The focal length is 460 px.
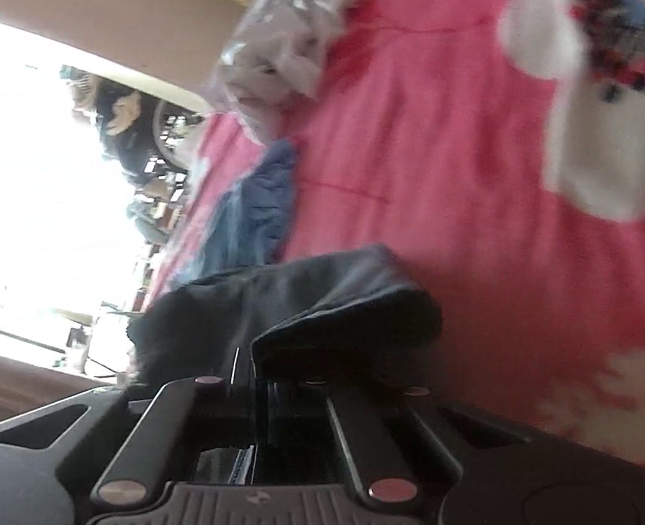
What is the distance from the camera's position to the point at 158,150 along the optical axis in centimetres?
192.9

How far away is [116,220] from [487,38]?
2978 millimetres

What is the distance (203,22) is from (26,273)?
84.45 inches

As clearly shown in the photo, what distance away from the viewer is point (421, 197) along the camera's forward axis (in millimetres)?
264

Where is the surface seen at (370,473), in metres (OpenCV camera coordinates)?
(0.008, 0.031, 0.063)

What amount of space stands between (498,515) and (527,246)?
6.09 inches

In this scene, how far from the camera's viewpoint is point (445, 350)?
213mm

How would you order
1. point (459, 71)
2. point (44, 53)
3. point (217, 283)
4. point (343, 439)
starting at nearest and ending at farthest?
point (343, 439) → point (459, 71) → point (217, 283) → point (44, 53)

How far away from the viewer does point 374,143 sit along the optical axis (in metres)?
0.324

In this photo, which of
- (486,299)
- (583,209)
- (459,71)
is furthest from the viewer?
(459,71)

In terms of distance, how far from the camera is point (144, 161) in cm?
195.9

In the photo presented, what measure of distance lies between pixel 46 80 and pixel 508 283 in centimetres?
317.0

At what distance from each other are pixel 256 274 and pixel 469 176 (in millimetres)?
180

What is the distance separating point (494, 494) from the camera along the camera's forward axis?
5.9cm

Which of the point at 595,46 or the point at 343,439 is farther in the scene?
the point at 595,46

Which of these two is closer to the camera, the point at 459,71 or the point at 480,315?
the point at 480,315

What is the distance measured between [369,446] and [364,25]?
41.4cm

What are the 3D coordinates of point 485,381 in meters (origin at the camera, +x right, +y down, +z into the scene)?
(0.071, 0.051, 0.187)

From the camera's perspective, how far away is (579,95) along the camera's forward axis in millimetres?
178

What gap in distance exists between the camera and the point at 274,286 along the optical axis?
0.318 meters

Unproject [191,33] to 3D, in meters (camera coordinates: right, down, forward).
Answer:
(-0.444, -0.814, 1.459)

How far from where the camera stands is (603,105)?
0.167 metres
